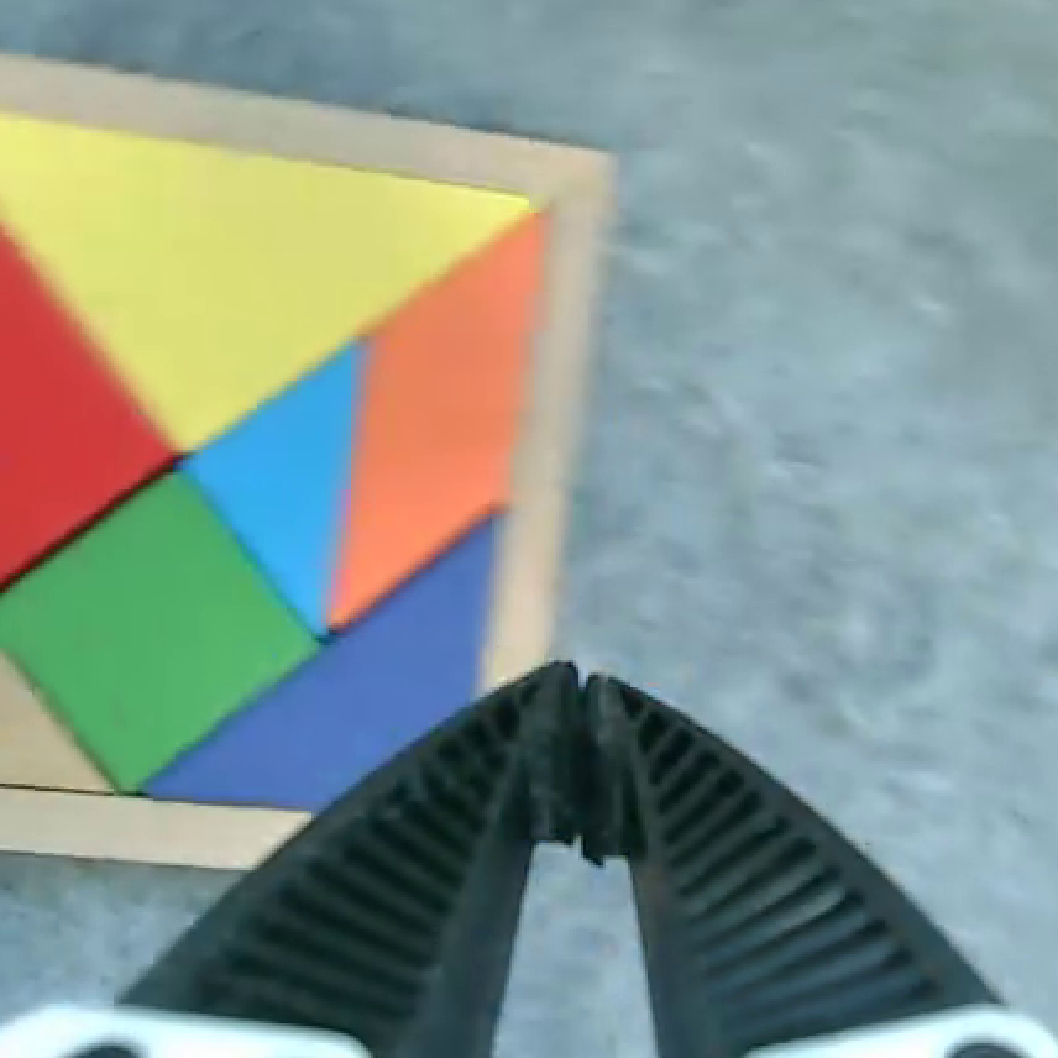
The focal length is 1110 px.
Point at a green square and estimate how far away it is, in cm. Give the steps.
Pixel: (147, 631)
Edge pixels: (49, 706), (244, 554)
Size in pixels = √((244 - 49)² + (706 - 554)²) = 247 px
True size ≈ 3.5 cm
Depth = focal length × true size / size in pixels = 1110 × 3.5 / 247 = 15.7 cm
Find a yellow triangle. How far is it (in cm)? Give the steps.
Pixel: (218, 268)
Edge pixels: (179, 445), (226, 152)
Size in pixels = √((226 - 179)² + (445 - 152)²) = 297 px
True size ≈ 4.7 cm
Depth = focal length × true size / size in pixels = 1110 × 4.7 / 297 = 17.6 cm
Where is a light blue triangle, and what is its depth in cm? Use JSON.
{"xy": [273, 475], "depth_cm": 17.1}
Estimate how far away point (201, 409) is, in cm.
17.1
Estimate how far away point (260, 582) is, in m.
0.171
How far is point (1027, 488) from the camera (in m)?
0.198
